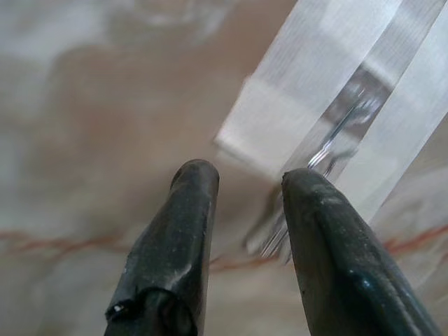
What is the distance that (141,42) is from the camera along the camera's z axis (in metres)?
0.090

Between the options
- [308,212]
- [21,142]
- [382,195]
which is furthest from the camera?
[382,195]

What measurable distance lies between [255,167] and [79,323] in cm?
11.1

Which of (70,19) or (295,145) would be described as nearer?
(70,19)

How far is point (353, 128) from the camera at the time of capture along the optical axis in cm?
11.9

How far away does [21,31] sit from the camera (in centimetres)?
8.2

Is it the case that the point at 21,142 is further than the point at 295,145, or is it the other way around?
the point at 295,145

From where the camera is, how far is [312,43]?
0.334 feet

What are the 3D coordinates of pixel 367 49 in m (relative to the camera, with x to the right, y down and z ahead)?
(0.056, -0.044, 0.106)

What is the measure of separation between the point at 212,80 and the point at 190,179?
0.036 m

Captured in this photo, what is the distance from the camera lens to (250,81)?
0.103 m

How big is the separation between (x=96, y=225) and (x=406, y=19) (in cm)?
14.5

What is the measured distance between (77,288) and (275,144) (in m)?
0.108

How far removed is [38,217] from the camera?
0.356 ft

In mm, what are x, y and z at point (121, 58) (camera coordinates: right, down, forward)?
(-33, -34, 91)

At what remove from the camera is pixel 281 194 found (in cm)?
12.6

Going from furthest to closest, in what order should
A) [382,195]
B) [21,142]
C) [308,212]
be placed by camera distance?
[382,195], [21,142], [308,212]

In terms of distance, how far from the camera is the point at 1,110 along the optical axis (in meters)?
0.091

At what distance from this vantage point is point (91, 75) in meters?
0.091

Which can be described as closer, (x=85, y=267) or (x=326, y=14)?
(x=326, y=14)

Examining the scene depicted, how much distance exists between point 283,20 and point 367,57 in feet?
0.125

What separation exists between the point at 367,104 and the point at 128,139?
0.097 m

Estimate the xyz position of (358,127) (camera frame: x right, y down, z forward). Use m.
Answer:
(0.059, -0.015, 0.119)
